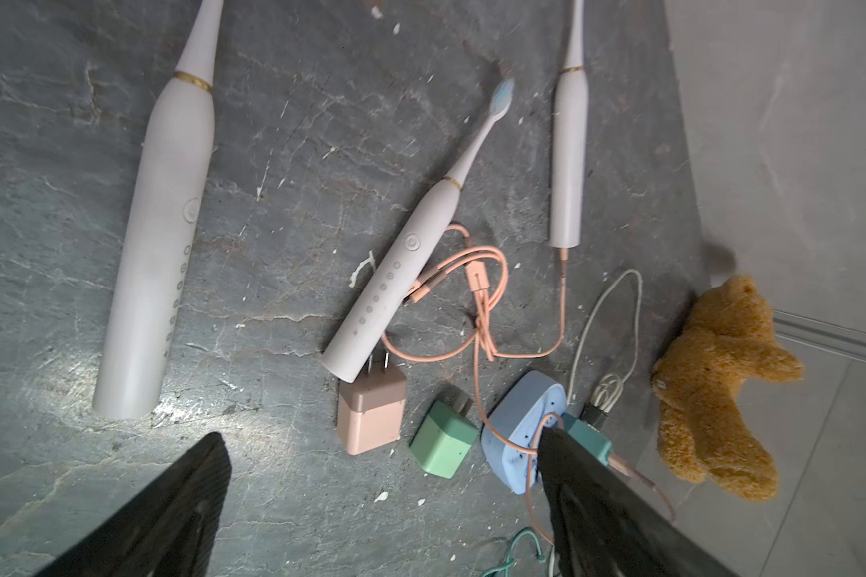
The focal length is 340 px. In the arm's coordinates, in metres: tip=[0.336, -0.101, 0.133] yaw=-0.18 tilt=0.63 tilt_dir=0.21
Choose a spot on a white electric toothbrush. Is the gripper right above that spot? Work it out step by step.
White electric toothbrush: at (352, 345)
Where the gripper would land: (270, 315)
Error right in the picture ≈ 0.040 m
Error up in the picture ≈ -0.020 m
Picture right, in the arm's axes = (cos(yaw), sin(yaw)) = (cos(-0.18), sin(-0.18)) = (0.984, -0.179)
Picture up, in the arm's axes = (-sin(yaw), cos(yaw)) = (0.179, 0.984)
Move = error right * picture right + error up * picture up = 0.040 * (0.984, -0.179) + (-0.020) * (0.179, 0.984) = (0.036, -0.027) m
Target = tip + move = (0.336, -0.101) + (0.036, -0.027) = (0.372, -0.128) m
Length of the move = sqrt(0.036^2 + (-0.027)^2) = 0.045 m
Lined up (within 0.02 m)? 0.045 >= 0.02, so no
